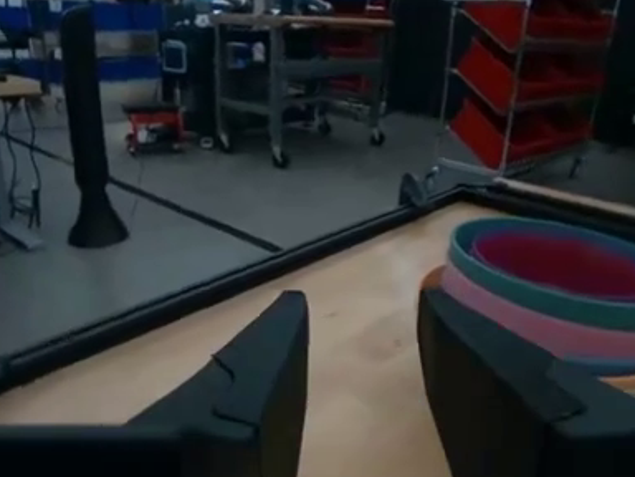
Prompt: How far back from pixel column 359, row 348 is pixel column 420, row 125 along the optical axis (feet)?
Response: 15.7 feet

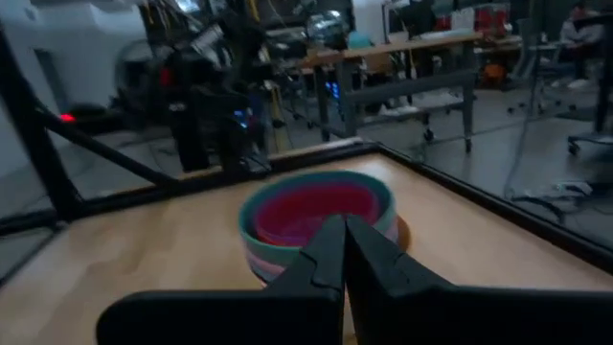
Prompt: How far back from pixel column 286, row 235 is pixel column 510, row 177 along the optical axis (feet)?
Response: 6.2 feet

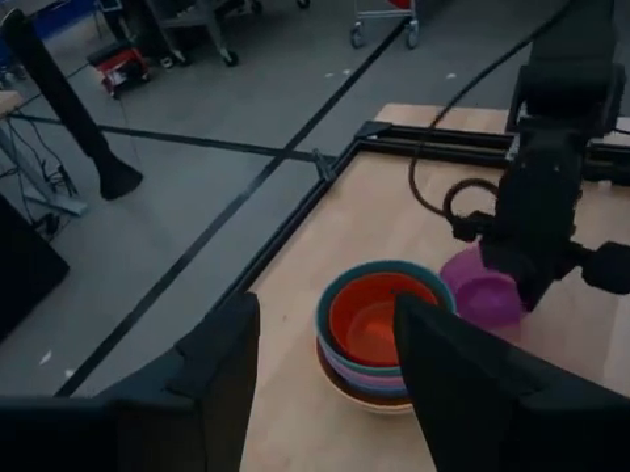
Prompt: How far back from pixel column 0, row 359 is pixel column 192, row 21 along the optical axis (feet)?
Response: 5.6 feet

